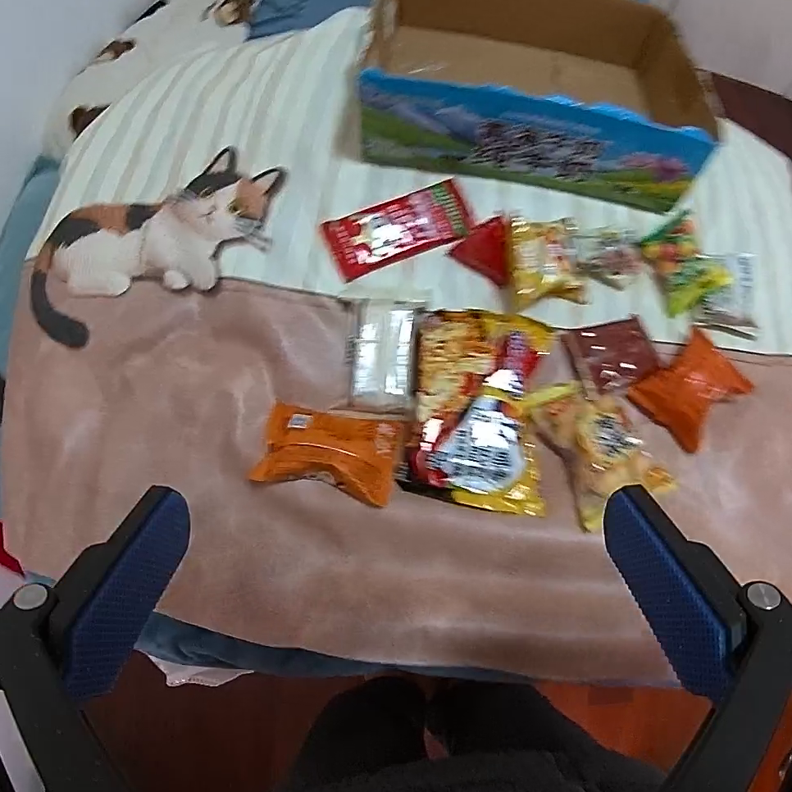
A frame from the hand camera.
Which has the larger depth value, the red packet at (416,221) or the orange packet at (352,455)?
red packet
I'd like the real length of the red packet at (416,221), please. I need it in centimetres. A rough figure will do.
12
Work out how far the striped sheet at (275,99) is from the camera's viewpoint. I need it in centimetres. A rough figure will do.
45
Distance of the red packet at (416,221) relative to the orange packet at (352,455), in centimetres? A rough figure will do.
19
